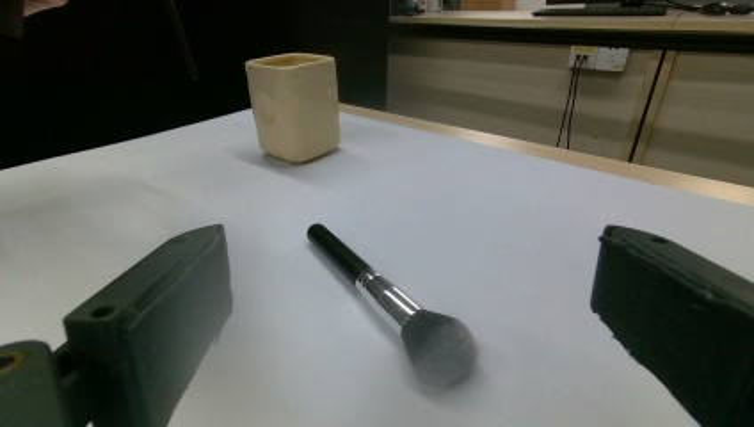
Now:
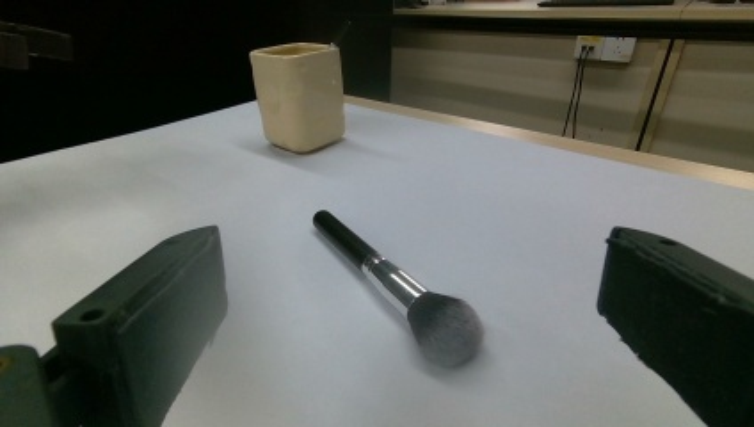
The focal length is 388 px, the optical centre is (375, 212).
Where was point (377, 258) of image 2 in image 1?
[372, 274]
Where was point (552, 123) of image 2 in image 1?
[546, 132]
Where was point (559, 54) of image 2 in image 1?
[553, 63]
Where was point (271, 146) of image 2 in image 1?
[266, 156]
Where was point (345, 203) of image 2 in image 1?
[339, 215]
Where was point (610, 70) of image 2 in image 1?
[604, 79]
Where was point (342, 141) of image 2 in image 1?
[337, 151]
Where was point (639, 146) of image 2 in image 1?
[632, 157]
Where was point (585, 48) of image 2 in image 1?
[580, 58]
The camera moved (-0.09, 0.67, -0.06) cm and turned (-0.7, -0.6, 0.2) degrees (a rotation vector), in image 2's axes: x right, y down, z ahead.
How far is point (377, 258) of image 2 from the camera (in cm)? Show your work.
Match in image 1: (372, 274)
Lens distortion: small
Corrected for the turn = (372, 274) rotated by (0.7, 0.6, -0.2) degrees = (376, 269)
Parallax in y = 269 - 258 = 11 px
Pixels from centre = 269 - 212 = 57 px
Depth = (focal length * move down - pixels from centre * move ahead) / parallax = (388 * 0.67 - 57 * (-0.06)) / 11 = (259.96 - (-3.42)) / 11 = 263.38 / 11 = 23.9 cm
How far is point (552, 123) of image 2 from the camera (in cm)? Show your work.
Match in image 1: (546, 132)
Lens distortion: small
Corrected for the turn = (546, 132) rotated by (0.7, 0.6, -0.2) degrees = (551, 126)
Parallax in y = 126 - 123 = 3 px, too small to triangulate
Estimated depth ~ 143.2 cm
